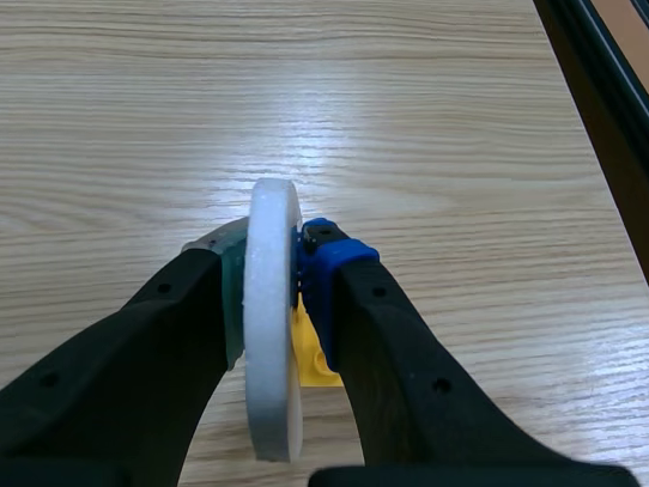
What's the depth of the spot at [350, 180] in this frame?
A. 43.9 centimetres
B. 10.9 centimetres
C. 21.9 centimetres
C
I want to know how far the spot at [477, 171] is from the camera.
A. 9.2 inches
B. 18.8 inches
A
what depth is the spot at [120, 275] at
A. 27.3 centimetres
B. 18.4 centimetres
B
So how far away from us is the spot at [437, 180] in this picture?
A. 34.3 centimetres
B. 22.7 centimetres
B
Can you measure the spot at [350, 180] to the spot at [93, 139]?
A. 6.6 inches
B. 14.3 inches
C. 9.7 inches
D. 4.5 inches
D
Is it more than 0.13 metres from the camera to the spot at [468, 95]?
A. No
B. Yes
B
